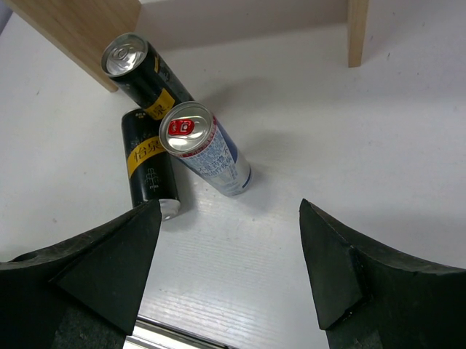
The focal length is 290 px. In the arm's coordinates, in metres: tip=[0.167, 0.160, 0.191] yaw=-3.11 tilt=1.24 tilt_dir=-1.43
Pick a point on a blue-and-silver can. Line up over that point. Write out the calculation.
Blue-and-silver can: at (211, 160)
Spot straight below the gripper: (287, 244)
Gap right in the picture: about -0.049 m
Gap up in the picture: about 0.067 m
Picture right, in the arm's axes = (cos(yaw), sin(yaw)) = (cos(-3.11), sin(-3.11)) = (-1.000, -0.032)
Picture up, in the arm's axes = (-sin(yaw), cos(yaw)) = (0.032, -1.000)
Move = gap right * picture right + gap up * picture up = -0.049 * (-1.000, -0.032) + 0.067 * (0.032, -1.000) = (0.051, -0.065) m
Target = tip + move = (0.167, 0.160) + (0.051, -0.065) = (0.218, 0.095) m
Length of the move = sqrt(0.051^2 + (-0.065)^2) = 0.083 m
Already lined up (within 0.02 m)? 0.083 >= 0.02, so no
